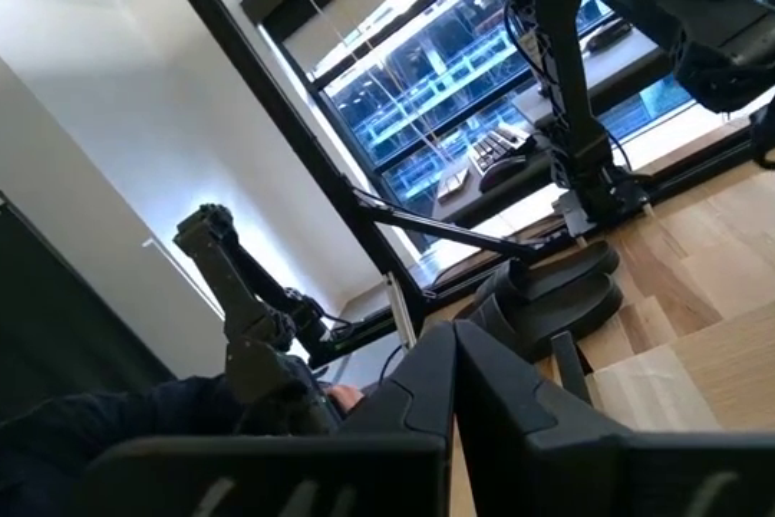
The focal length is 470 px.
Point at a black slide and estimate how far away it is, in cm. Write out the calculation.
Pixel: (520, 285)
Edge pixels: (477, 292), (619, 258)
Size in the image = sqrt((619 - 477)**2 + (292 - 258)**2) = 146 px
Actual size ~ 19.7 cm
Depth = focal length * actual size / size in the image = 470 * 19.7 / 146 = 63.4 cm
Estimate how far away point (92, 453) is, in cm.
52.0
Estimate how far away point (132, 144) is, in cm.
280.5
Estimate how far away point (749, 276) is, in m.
0.473
